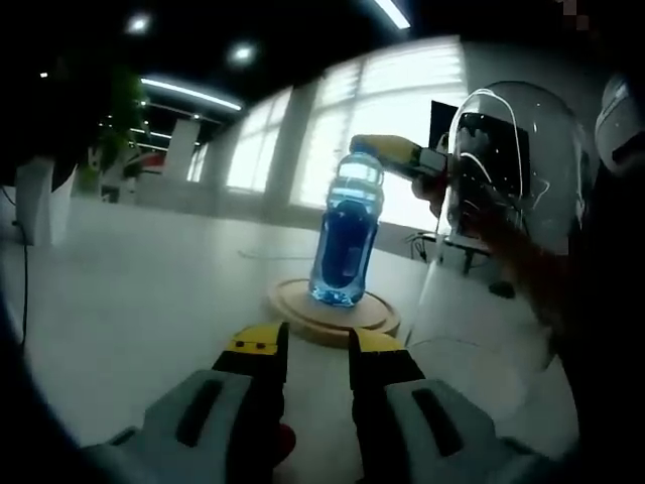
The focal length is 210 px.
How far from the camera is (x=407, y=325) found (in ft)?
0.83

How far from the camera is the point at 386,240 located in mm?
1549

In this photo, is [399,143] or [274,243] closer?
[399,143]

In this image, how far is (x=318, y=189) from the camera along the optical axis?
2.13m

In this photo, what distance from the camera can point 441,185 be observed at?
0.800 feet

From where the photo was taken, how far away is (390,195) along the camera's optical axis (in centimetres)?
156.8

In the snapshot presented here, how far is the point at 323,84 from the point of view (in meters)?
2.28

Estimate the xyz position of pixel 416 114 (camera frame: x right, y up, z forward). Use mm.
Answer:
(701, 957, 1394)

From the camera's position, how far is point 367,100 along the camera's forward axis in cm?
176.3

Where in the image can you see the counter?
[132, 301]

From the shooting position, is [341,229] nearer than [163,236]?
Yes

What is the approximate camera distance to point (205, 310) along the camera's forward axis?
186mm

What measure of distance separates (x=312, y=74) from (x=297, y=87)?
1.114ft

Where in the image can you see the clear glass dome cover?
[499, 222]

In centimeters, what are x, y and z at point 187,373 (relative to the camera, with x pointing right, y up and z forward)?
(-9.5, -9.4, 9.7)

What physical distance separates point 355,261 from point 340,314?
6.2 centimetres

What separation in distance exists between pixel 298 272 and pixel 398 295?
0.20 metres

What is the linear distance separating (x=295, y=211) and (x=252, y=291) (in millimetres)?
2127

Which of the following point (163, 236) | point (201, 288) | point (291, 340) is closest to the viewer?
point (291, 340)
